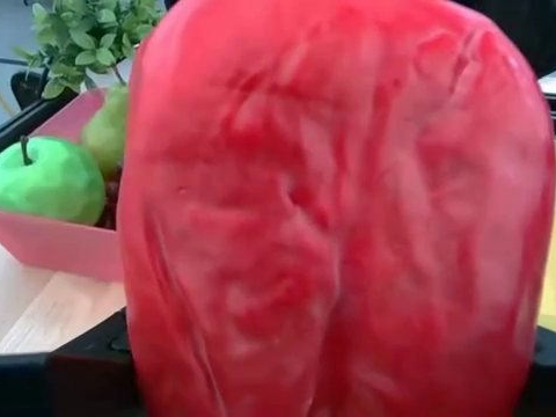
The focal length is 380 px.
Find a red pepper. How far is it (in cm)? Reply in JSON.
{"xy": [335, 216], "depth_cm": 5.5}
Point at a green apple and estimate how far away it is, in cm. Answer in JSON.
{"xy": [42, 178], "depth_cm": 25.6}
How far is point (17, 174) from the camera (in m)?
0.26
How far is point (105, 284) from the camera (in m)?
0.29
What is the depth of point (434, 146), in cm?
5.5
